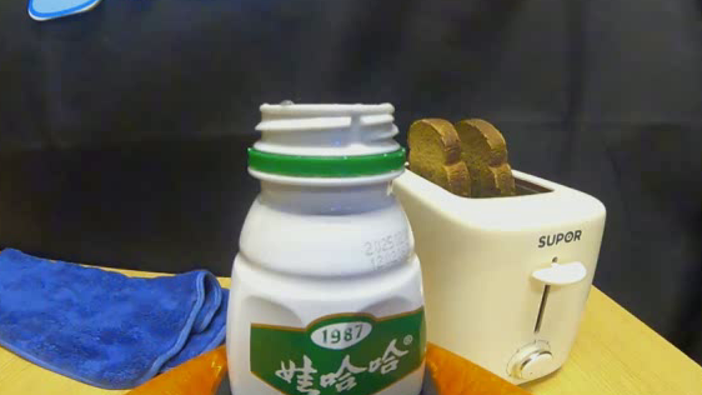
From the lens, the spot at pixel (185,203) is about 16.3 inches away.
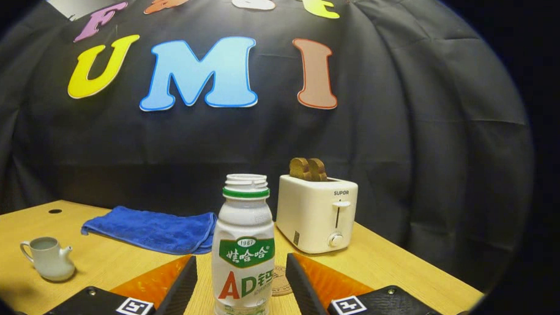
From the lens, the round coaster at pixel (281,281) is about 9.9 inches away.
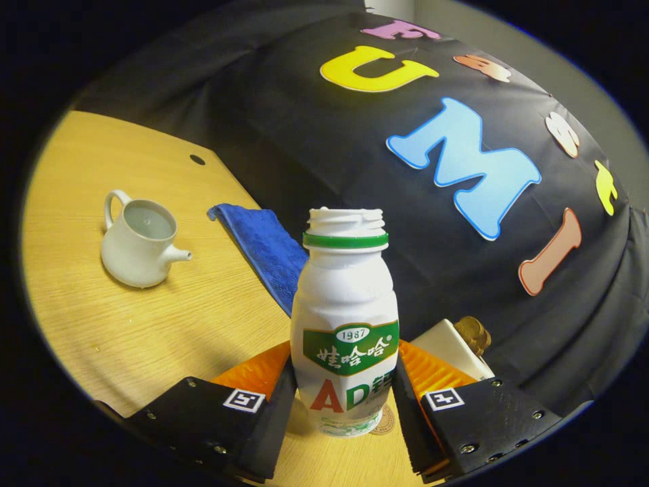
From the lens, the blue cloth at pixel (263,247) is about 16.2 inches away.
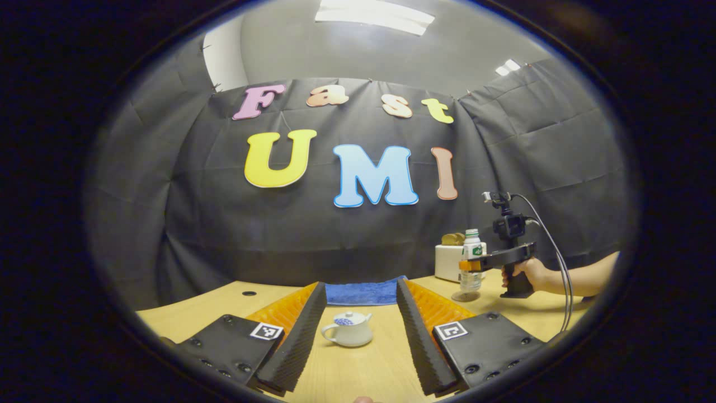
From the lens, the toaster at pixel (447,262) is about 26.0 inches away.
